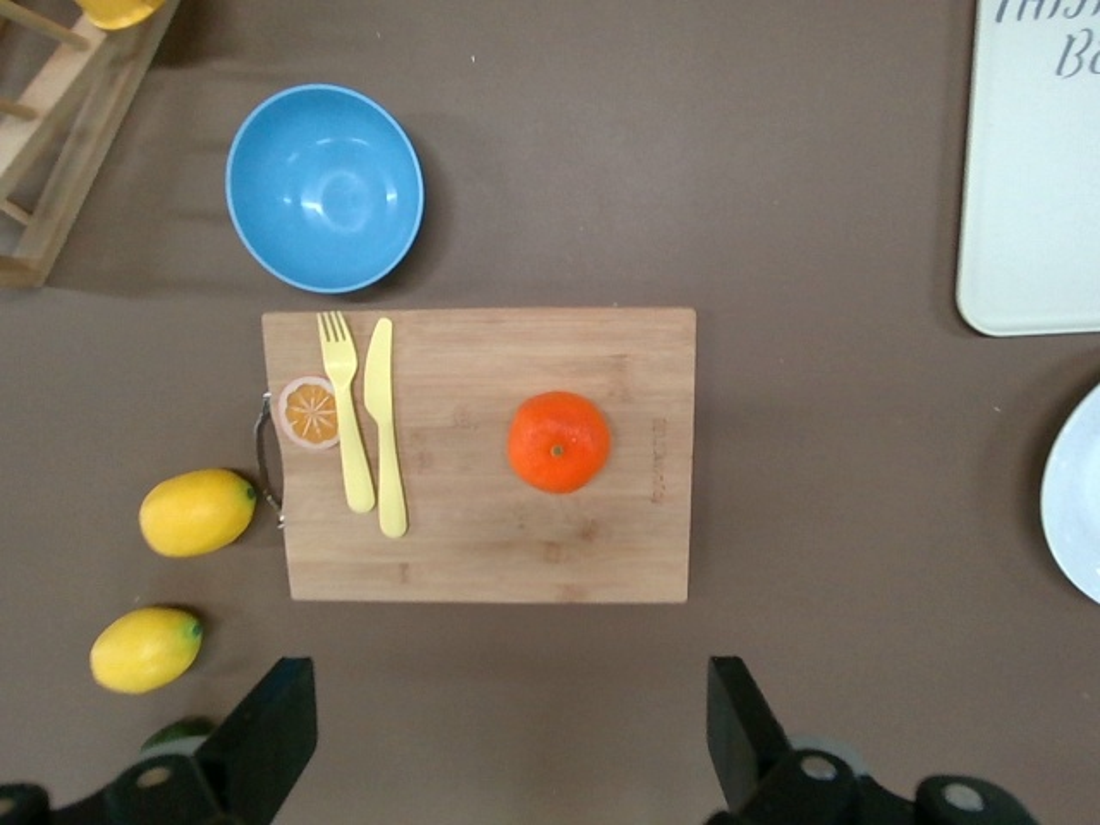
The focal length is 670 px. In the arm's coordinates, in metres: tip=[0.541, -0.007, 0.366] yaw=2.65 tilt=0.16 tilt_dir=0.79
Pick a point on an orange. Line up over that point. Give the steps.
Orange: pixel (559, 440)
Where the gripper would land: (561, 399)
Offset right in the image ≈ -0.001 m
Offset up in the image ≈ -0.024 m
Image right, in the arm's axes = (cos(yaw), sin(yaw)) = (cos(2.65), sin(2.65)) = (-0.882, 0.472)
Image up, in the arm's axes = (-sin(yaw), cos(yaw)) = (-0.472, -0.882)
Move = offset right · image right + offset up · image up = -0.001 · (-0.882, 0.472) + (-0.024) · (-0.472, -0.882) = (0.012, 0.021) m
Goal = tip + move = (0.541, -0.007) + (0.012, 0.021) = (0.553, 0.014) m
Distance to move = √(0.012² + 0.021²) = 0.024 m
Already lined up (within 0.02 m)? 0.024 ≥ 0.02, so no
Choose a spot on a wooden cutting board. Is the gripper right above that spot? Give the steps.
Wooden cutting board: pixel (482, 454)
Where the gripper would land: (561, 399)
Offset right in the image ≈ -0.064 m
Offset up in the image ≈ -0.050 m
Image right, in the arm's axes = (cos(yaw), sin(yaw)) = (cos(2.65), sin(2.65)) = (-0.882, 0.472)
Image up, in the arm's axes = (-sin(yaw), cos(yaw)) = (-0.472, -0.882)
Move = offset right · image right + offset up · image up = -0.064 · (-0.882, 0.472) + (-0.050) · (-0.472, -0.882) = (0.080, 0.014) m
Goal = tip + move = (0.541, -0.007) + (0.080, 0.014) = (0.621, 0.007) m
Distance to move = √(0.080² + 0.014²) = 0.081 m
Lined up (within 0.02 m)? 0.081 ≥ 0.02, so no
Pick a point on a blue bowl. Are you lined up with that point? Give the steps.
Blue bowl: pixel (325, 186)
Where the gripper would land: (561, 399)
Offset right in the image ≈ -0.171 m
Offset up in the image ≈ 0.152 m
Image right, in the arm's axes = (cos(yaw), sin(yaw)) = (cos(2.65), sin(2.65)) = (-0.882, 0.472)
Image up, in the arm's axes = (-sin(yaw), cos(yaw)) = (-0.472, -0.882)
Move = offset right · image right + offset up · image up = -0.171 · (-0.882, 0.472) + 0.152 · (-0.472, -0.882) = (0.079, -0.215) m
Goal = tip + move = (0.541, -0.007) + (0.079, -0.215) = (0.620, -0.222) m
Distance to move = √(0.079² + (-0.215)²) = 0.229 m
Lined up (within 0.02 m)? 0.229 ≥ 0.02, so no
